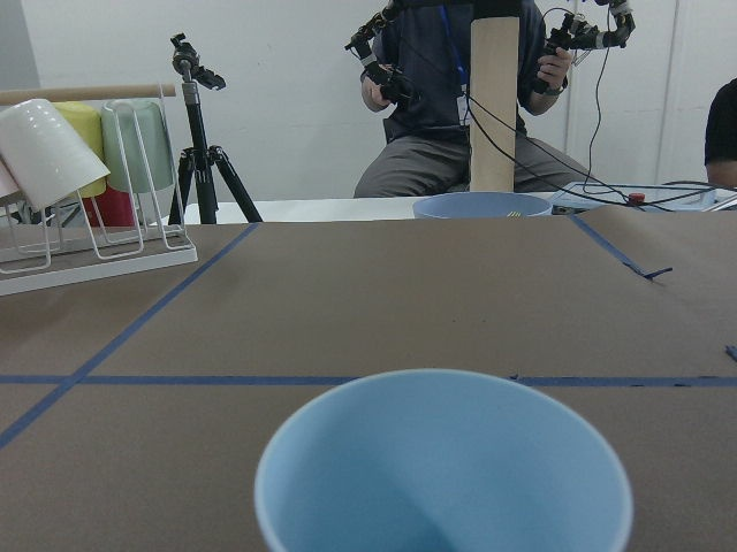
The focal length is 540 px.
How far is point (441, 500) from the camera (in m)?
0.16
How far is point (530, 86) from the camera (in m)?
1.57
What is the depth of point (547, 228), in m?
0.62
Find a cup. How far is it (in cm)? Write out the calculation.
Location: (50, 160)
Edge pixels: (20, 104), (72, 193)
Apparent size = sqrt((72 - 20)^2 + (193 - 104)^2) = 103 px
Actual size ≈ 8.6 cm
Depth = focal length * actual size / apparent size = 540 * 8.6 / 103 = 45.1 cm
